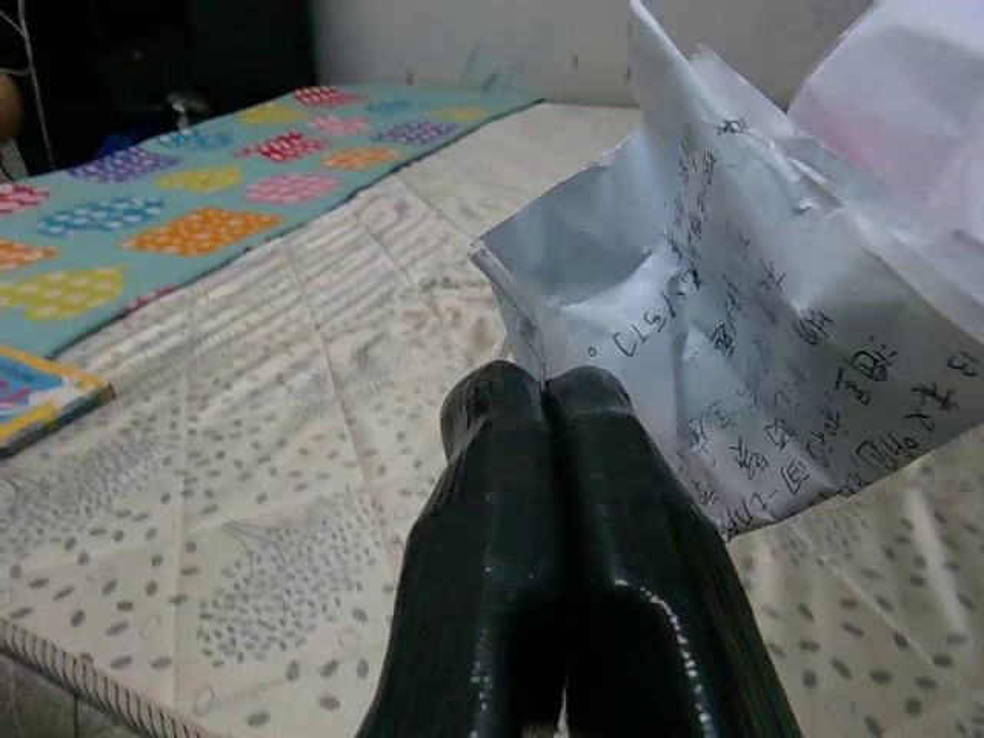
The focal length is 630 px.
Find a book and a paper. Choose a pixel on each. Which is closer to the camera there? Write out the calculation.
Book: pixel (46, 392), depth ~ 43.8 cm
Paper: pixel (791, 346), depth ~ 9.3 cm
Depths: 9.3 < 43.8
Closer: paper
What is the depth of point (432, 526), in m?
0.066
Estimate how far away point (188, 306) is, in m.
0.566
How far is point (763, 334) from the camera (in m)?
0.100
